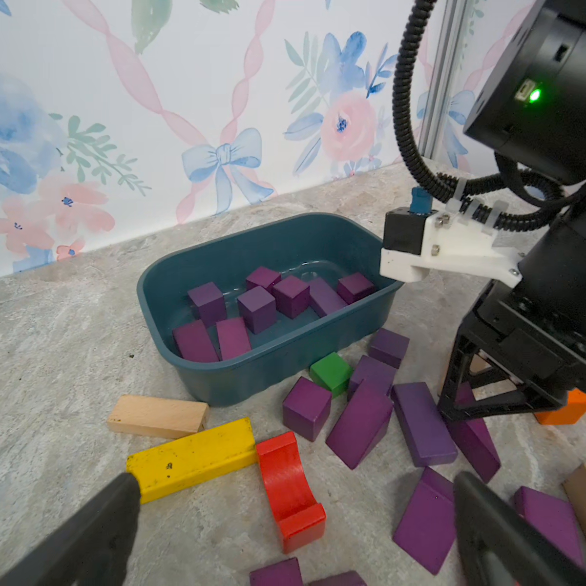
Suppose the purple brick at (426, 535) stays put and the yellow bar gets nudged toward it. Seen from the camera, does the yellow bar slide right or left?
right
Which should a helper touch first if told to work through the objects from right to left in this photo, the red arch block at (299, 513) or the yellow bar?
the red arch block
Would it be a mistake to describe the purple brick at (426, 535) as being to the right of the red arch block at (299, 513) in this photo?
no
